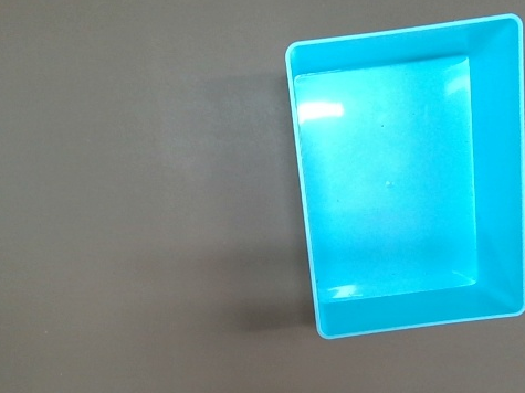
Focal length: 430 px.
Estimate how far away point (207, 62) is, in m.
0.525
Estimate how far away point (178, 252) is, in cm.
56.6
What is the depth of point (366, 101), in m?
0.534
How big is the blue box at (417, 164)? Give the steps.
Physical size ~ 32.5 cm
Edges: (402, 30), (436, 324)
Apparent size = sqrt((436 - 402)**2 + (324 - 30)**2) = 296 px
